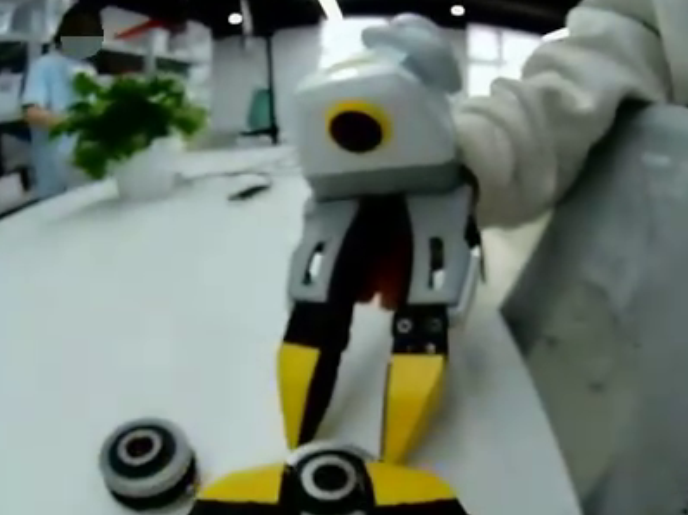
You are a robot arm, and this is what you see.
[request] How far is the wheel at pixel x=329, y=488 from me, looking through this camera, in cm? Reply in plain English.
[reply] Depth: 10.8 cm.
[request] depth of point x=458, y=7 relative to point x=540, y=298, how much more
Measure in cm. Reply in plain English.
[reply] The gap is 380.7 cm.
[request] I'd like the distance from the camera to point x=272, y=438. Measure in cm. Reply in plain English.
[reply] 15.2 cm from the camera.
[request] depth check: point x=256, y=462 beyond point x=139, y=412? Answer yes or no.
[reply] No
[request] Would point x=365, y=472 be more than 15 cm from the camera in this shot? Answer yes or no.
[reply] No
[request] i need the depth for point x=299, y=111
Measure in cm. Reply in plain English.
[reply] Estimated at 14.8 cm.
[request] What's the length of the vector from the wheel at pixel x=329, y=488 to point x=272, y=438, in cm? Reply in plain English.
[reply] They're about 5.3 cm apart.
